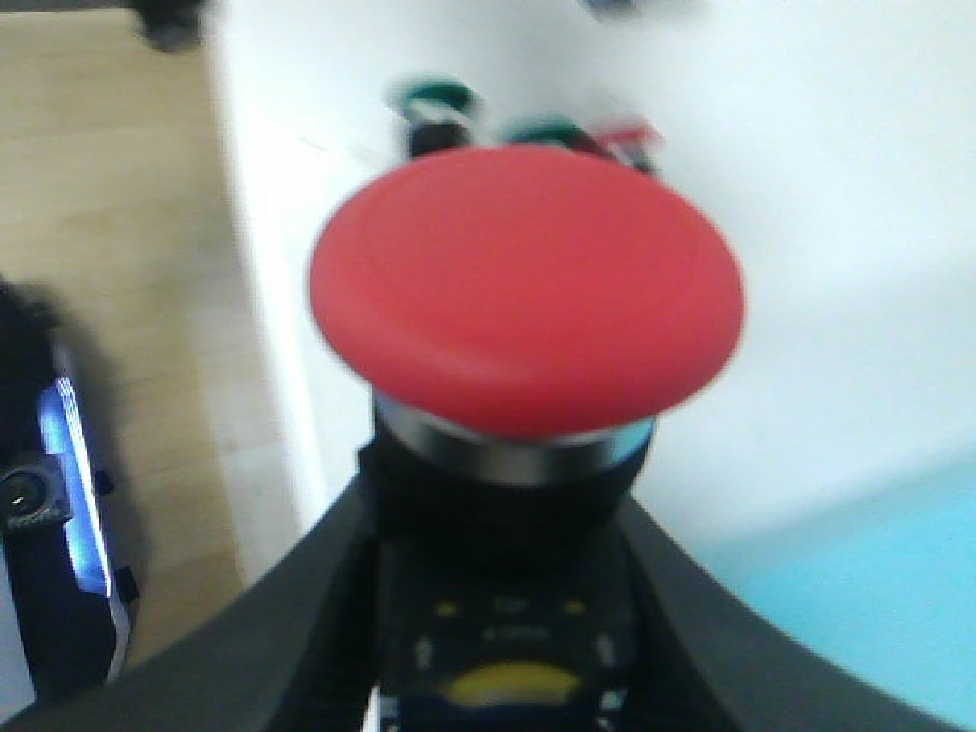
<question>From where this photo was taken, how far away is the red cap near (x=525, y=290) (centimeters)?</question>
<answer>About 7.3 cm.</answer>
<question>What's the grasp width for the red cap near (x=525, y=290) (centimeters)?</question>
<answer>About 4.4 cm.</answer>
